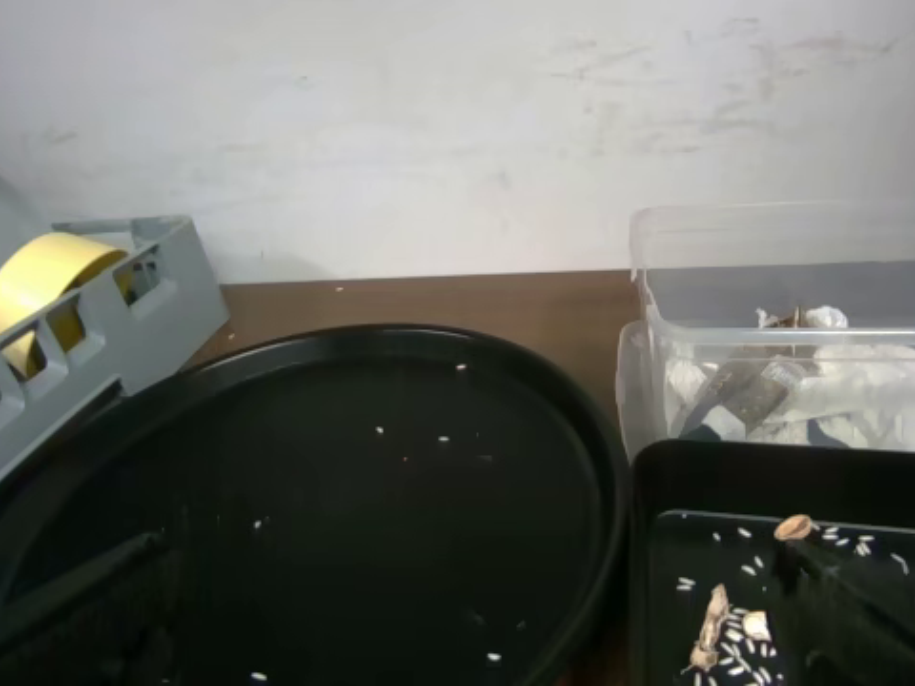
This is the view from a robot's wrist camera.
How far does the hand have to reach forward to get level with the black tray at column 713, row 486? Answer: The along-axis distance from the fingertips to the black tray at column 713, row 486 works out to 18.5cm.
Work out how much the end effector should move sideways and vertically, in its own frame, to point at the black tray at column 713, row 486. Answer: To center the black tray at column 713, row 486 on the tool axis, the gripper moves 12.4cm right and 12.7cm down.
